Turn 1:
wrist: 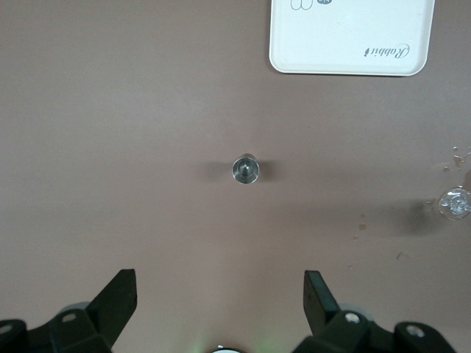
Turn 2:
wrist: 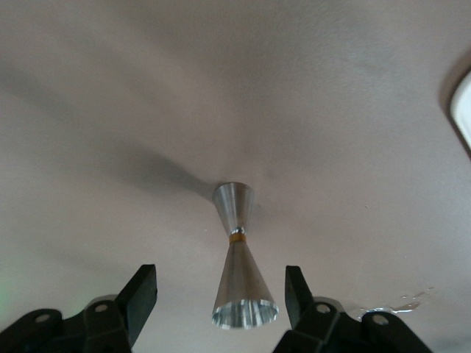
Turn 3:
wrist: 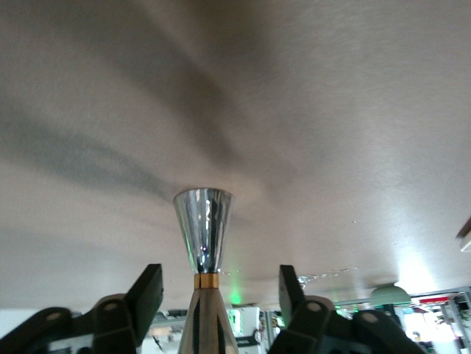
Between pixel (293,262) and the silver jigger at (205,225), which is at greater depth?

Pixel (293,262).

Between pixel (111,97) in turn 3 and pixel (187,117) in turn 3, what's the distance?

Around 0.028 m.

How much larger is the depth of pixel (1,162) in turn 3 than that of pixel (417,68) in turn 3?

Around 0.027 m.

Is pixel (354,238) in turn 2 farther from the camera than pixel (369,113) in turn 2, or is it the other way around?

Pixel (354,238) in turn 2.

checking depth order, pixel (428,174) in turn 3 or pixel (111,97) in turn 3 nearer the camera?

Pixel (111,97) in turn 3.

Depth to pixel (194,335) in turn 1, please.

Around 0.687 m.

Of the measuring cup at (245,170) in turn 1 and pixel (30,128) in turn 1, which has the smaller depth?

The measuring cup at (245,170) in turn 1.

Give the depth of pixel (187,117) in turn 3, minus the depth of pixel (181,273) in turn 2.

-0.256 m.

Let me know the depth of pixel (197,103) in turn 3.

Around 0.107 m.

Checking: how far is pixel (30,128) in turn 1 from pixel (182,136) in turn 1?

Around 0.334 m.

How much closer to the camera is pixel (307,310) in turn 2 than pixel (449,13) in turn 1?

0.437 m.

